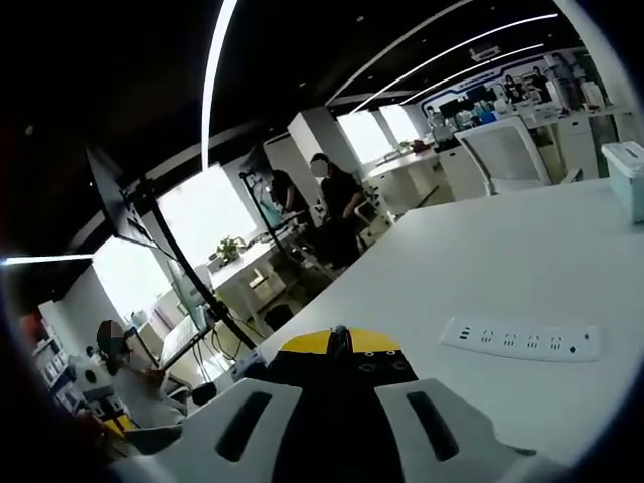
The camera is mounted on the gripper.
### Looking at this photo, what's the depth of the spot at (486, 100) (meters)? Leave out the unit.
3.290

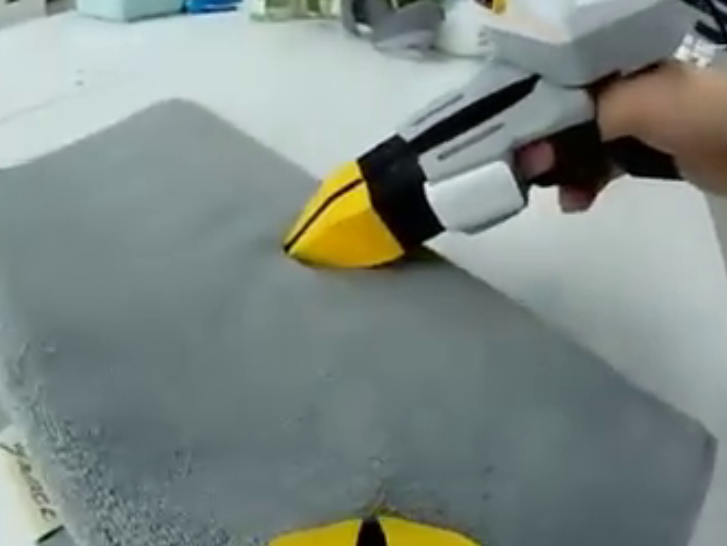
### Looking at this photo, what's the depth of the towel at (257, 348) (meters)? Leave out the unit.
0.149

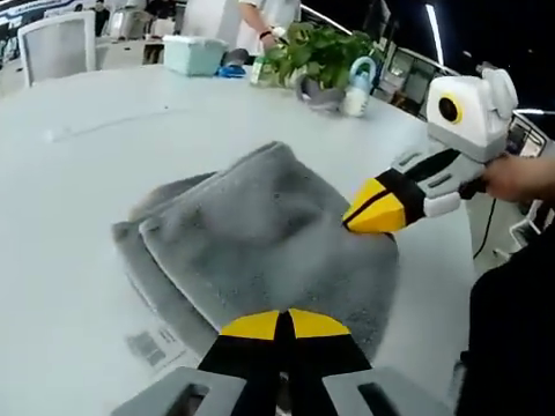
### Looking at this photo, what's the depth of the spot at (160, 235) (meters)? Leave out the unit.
0.137

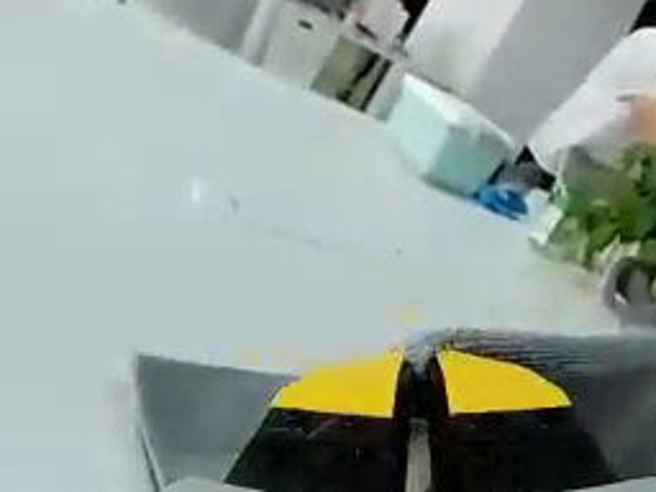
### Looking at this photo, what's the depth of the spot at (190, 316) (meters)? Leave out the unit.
0.356

